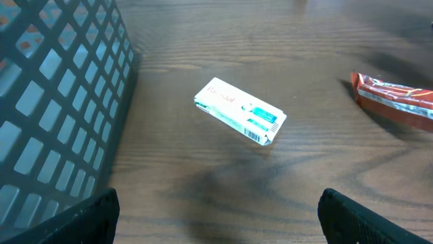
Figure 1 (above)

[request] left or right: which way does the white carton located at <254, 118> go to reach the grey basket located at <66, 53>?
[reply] left
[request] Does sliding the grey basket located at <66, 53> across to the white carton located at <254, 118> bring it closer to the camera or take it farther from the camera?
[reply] farther
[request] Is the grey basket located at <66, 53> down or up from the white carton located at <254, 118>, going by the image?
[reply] up
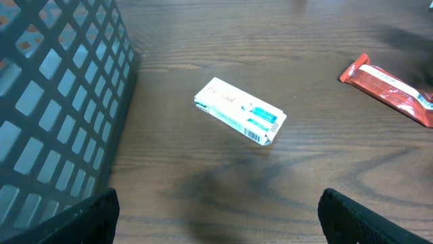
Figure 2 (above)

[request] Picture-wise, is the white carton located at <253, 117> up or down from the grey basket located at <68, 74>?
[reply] down
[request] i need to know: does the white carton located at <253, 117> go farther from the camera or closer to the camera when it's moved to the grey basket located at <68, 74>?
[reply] closer
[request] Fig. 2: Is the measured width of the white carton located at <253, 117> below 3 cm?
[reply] no
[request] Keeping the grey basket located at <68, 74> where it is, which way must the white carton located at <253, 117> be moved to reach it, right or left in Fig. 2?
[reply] left
